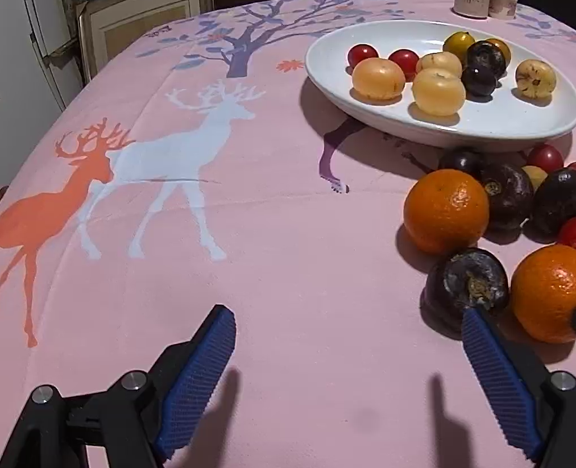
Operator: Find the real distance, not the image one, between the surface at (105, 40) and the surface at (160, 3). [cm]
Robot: 30 cm
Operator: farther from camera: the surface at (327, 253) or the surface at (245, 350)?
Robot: the surface at (327, 253)
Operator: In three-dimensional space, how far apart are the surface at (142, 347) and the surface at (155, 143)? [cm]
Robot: 18 cm
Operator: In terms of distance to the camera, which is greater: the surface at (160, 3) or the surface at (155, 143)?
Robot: the surface at (160, 3)
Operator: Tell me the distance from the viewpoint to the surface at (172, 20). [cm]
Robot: 116 cm
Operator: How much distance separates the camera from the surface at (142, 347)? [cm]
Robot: 16 cm
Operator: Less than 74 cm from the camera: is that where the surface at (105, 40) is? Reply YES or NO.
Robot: NO
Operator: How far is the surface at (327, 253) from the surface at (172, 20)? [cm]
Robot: 138 cm
